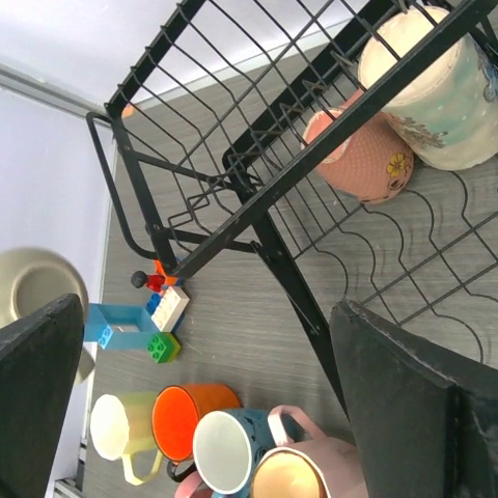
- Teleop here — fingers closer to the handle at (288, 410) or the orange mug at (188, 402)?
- The handle
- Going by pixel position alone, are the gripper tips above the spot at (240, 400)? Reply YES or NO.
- YES
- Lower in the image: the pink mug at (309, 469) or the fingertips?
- The pink mug at (309, 469)
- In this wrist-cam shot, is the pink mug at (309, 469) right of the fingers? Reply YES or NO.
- YES
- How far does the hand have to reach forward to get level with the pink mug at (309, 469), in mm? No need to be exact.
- 23 mm
